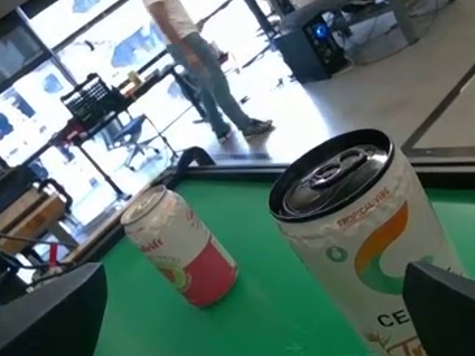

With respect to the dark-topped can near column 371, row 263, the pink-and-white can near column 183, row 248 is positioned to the left in the frame.
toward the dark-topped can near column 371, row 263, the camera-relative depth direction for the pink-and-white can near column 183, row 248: closer
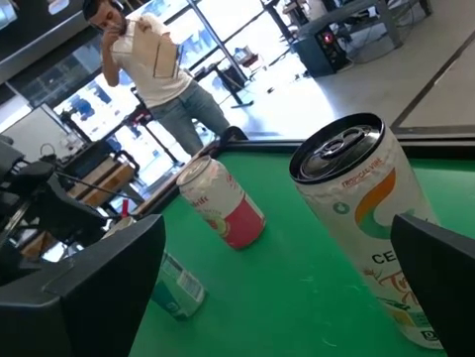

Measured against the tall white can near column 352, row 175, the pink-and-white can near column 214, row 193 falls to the left in the image.
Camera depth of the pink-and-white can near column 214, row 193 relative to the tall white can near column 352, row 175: farther.
